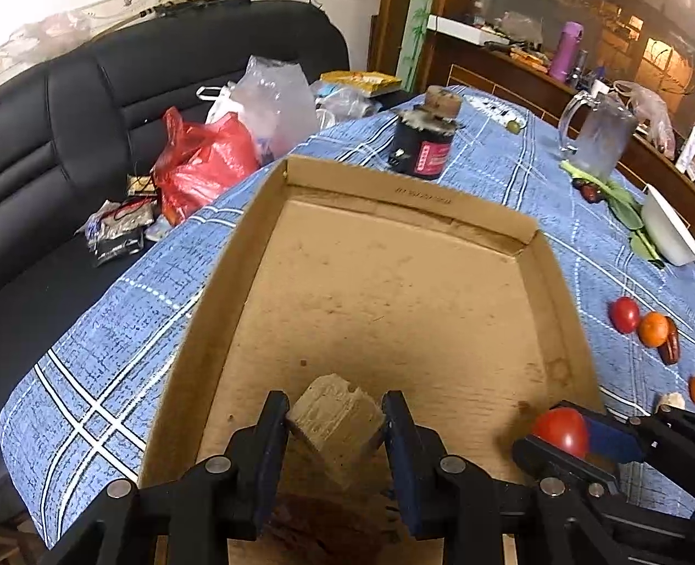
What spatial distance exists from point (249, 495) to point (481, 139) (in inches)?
18.11

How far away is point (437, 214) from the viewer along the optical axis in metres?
0.246

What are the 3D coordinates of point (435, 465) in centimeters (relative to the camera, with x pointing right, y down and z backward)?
(2.3, 4.6, -7.5)

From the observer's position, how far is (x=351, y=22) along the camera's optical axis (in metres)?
1.199

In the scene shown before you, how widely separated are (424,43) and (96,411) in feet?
4.671

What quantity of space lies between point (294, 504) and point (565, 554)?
107mm

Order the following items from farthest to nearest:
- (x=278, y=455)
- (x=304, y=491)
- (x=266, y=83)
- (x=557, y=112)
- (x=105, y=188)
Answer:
(x=557, y=112) → (x=105, y=188) → (x=266, y=83) → (x=304, y=491) → (x=278, y=455)

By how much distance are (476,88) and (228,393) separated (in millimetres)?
1231

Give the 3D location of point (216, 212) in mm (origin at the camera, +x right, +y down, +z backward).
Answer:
(-95, -52, -233)

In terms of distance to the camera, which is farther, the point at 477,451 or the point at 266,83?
the point at 266,83

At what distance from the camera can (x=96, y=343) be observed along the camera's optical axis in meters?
0.144

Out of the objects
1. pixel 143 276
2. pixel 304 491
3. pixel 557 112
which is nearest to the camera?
pixel 304 491

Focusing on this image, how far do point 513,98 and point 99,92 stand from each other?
3.957 feet

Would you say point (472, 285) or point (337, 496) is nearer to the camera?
point (337, 496)

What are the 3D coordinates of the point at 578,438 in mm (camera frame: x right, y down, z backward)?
(104, 66, -112)

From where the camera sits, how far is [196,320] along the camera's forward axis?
12.8 cm

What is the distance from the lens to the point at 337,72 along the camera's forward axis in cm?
103.1

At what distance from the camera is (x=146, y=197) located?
70.6 cm

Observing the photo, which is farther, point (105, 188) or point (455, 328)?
point (105, 188)

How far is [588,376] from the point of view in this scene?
0.508ft

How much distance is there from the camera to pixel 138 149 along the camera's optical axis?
71.4 centimetres

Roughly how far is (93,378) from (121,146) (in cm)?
82.5

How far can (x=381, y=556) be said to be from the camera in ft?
0.347
